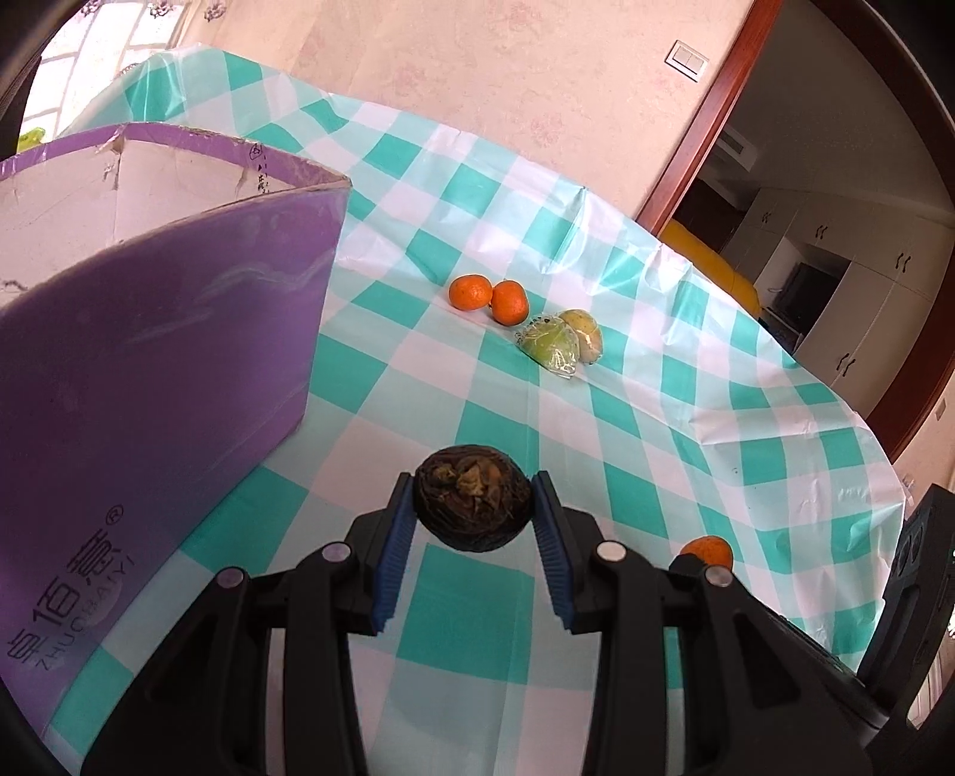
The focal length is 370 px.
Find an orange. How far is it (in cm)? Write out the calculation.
Position in the image: (508, 302)
Edges: (490, 305), (527, 300)
Span in the image = √((527 - 490)² + (305 - 300)²) = 37 px
Physical span ≈ 3.6 cm
Depth = focal length · physical span / span in the image = 370 · 3.6 / 37 = 36.0 cm
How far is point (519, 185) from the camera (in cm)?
40.6
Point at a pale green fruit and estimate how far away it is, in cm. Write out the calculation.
Position in the image: (548, 341)
Edges: (527, 324), (576, 361)
Span in the image = √((576 - 527)² + (361 - 324)²) = 61 px
Physical span ≈ 5.8 cm
Depth = focal length · physical span / span in the image = 370 · 5.8 / 61 = 35.2 cm
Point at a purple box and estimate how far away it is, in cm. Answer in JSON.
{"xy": [203, 302], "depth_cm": 6.6}
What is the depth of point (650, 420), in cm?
36.0
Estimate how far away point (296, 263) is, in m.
0.100
